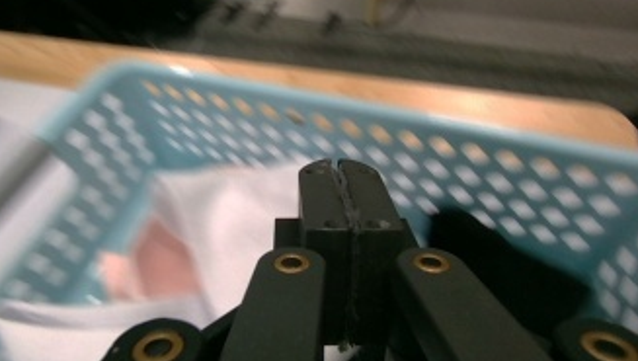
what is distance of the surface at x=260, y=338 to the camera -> 5.5 cm
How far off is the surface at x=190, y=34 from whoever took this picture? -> 157.1 cm
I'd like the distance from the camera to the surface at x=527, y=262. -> 22.8 cm
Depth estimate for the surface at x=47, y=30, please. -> 137.7 cm
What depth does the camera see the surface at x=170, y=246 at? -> 21.6 cm
